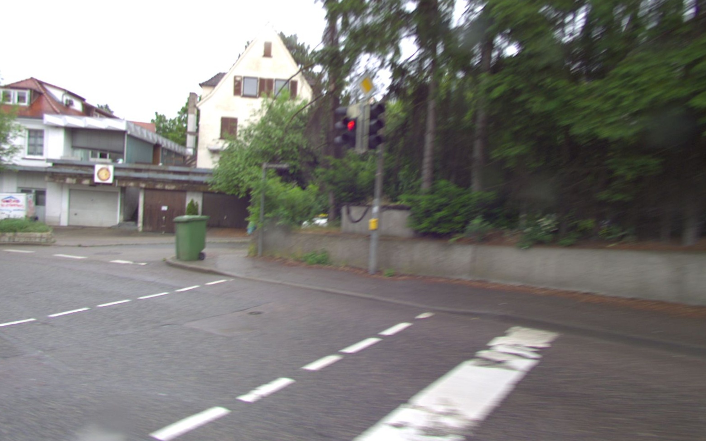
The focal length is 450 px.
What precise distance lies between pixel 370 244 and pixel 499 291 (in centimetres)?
288

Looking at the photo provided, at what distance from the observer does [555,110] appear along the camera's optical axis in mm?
6772

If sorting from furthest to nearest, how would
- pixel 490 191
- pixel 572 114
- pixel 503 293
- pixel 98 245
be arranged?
pixel 98 245 → pixel 490 191 → pixel 503 293 → pixel 572 114

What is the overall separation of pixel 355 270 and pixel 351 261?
0.23 metres

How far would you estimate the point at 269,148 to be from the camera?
2375 cm

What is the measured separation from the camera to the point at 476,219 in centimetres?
860

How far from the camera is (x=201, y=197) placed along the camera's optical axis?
27.2m

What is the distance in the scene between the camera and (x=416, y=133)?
10.5 m

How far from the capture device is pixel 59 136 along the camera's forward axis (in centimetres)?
2686

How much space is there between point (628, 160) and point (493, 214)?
2521 millimetres

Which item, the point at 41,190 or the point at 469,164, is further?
the point at 41,190

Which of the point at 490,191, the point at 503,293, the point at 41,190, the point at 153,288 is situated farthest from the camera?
the point at 41,190

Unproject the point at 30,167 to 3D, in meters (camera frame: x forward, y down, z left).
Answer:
(26.75, -3.24, 20.14)

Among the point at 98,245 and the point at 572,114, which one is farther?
the point at 98,245

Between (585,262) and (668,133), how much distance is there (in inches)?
82.6

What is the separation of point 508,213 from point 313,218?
5.06m

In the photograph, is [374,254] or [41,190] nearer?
[374,254]

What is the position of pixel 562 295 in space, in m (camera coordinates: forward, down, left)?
(7.28, 1.12, -3.20)

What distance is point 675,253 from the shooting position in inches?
259

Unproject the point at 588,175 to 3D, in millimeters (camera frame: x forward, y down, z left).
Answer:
(7114, -662, -3534)

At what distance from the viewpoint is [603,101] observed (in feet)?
20.3

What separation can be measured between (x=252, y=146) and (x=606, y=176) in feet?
72.0

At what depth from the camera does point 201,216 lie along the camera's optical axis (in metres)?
27.3
